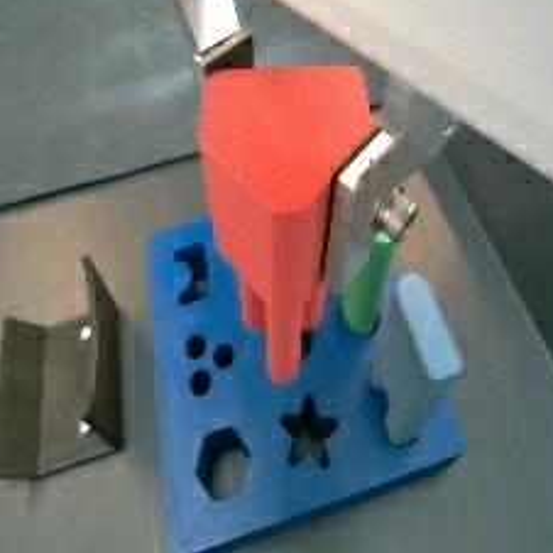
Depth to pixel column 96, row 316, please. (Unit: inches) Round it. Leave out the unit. 14
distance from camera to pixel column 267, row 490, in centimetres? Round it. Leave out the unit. 28
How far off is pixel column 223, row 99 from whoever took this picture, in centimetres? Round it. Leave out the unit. 12
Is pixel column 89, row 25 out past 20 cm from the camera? yes
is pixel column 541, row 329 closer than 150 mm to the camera no
